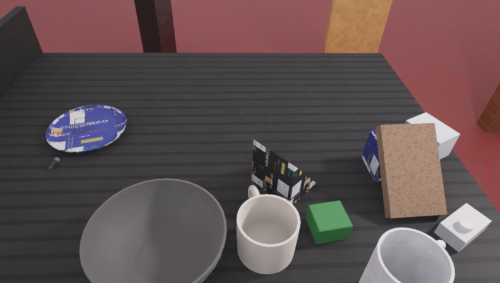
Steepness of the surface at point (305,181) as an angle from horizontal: 90 deg
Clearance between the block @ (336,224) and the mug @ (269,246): 3.2cm
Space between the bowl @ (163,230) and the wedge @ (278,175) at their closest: 10.2cm
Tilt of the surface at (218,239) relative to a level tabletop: 62 deg
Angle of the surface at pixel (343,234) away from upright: 0 deg
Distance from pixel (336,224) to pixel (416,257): 11.2cm
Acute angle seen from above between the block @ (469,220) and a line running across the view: 34 deg
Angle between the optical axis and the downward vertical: 49 deg
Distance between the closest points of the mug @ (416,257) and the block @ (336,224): 6.2cm
